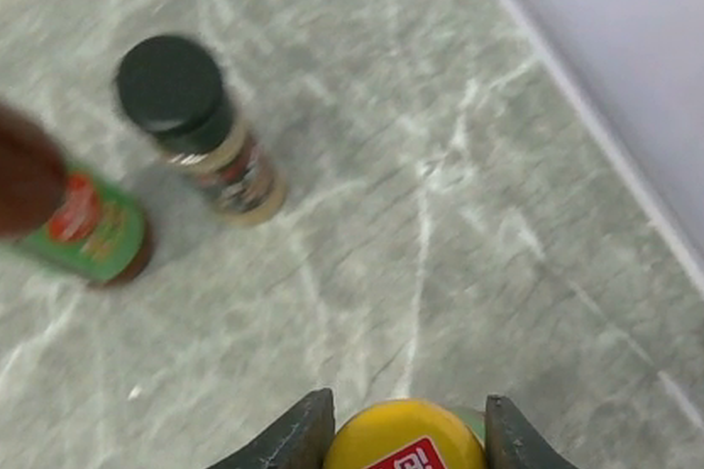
depth from camera for the small dark-capped bottle seen at (x=171, y=88)
237 millimetres
Determine whether the small dark-capped bottle seen at (x=171, y=88) is wider than 14 millimetres. (yes/no)
yes
